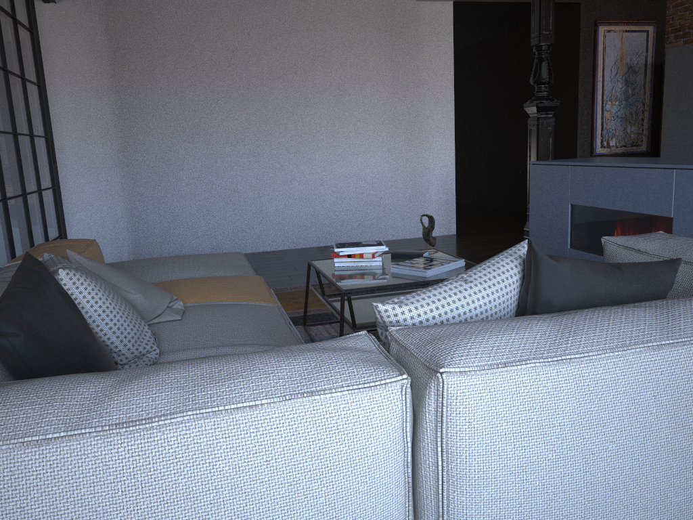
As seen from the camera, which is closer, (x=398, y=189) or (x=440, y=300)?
(x=440, y=300)

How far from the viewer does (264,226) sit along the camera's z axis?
6.08 metres

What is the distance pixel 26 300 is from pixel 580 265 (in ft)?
4.30

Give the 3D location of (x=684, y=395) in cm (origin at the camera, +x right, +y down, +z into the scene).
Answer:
(63, 24, 111)

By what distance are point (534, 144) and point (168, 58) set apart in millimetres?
3402

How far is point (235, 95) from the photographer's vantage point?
579 cm

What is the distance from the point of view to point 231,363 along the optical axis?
1029 millimetres

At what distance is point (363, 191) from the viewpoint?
247 inches

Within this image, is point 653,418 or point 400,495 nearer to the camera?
point 400,495

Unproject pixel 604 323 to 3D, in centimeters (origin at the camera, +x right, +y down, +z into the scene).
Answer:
(50, 12, 117)

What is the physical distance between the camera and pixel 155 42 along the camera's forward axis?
5531 mm

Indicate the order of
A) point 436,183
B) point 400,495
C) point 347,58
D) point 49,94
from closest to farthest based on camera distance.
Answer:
1. point 400,495
2. point 49,94
3. point 347,58
4. point 436,183

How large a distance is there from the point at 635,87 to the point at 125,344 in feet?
22.3

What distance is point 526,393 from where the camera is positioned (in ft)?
3.40

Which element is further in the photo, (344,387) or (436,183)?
(436,183)

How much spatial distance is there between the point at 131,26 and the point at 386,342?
5.16m

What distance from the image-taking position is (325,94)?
6.00 metres

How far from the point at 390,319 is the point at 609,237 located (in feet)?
4.15

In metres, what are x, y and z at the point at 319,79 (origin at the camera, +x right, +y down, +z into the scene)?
(-0.27, -1.83, 5.97)

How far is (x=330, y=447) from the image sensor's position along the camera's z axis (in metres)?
0.95

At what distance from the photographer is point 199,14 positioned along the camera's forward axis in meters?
5.58

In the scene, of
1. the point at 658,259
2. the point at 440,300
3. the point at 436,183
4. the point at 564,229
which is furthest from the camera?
the point at 436,183

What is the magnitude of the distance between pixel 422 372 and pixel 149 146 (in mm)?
5194
